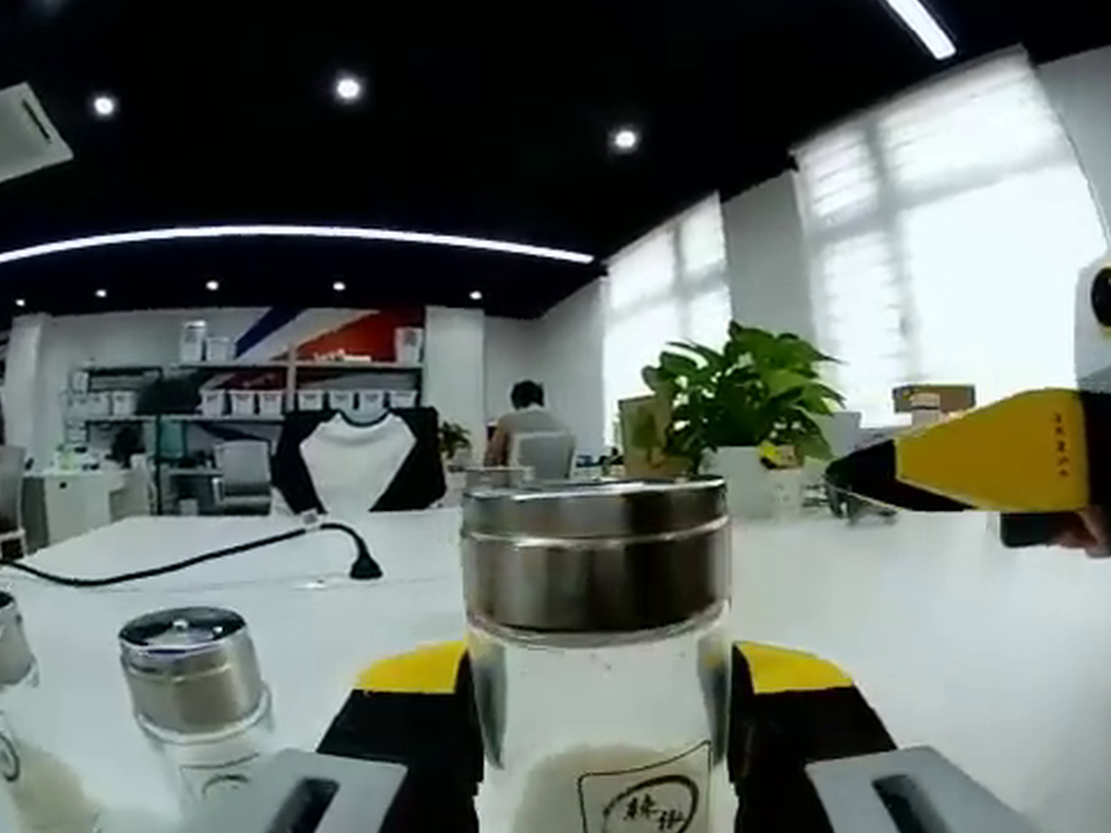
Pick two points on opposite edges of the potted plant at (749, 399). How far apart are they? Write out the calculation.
Actual size ~ 30.9 cm
Edge pixels: (688, 461), (806, 343)
Size in the image = sqrt((806 - 688)**2 + (461 - 343)**2) = 167 px
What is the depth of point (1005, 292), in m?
1.546
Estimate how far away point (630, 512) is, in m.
0.079
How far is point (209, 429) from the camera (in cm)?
379.8
